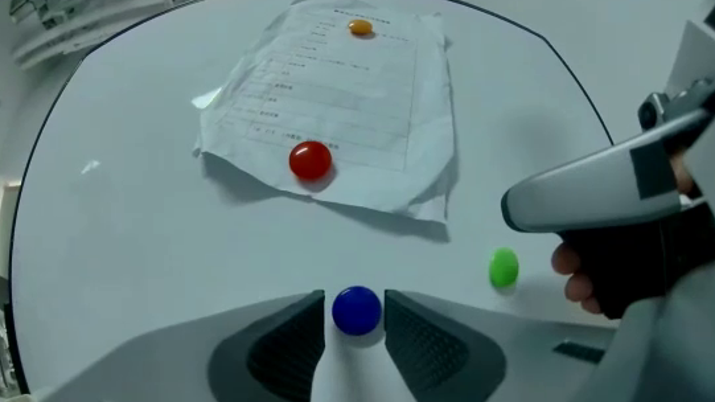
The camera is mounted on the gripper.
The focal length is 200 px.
the red magnet at (309, 159) real width: 28 mm
farthest of the red magnet at (309, 159) and the orange magnet at (361, 27): the orange magnet
range to the blue magnet at (356, 308): 108 mm
est. distance the orange magnet at (361, 27) to the red magnet at (309, 159): 186 mm
lens-to-green magnet at (502, 269) distance: 122 mm
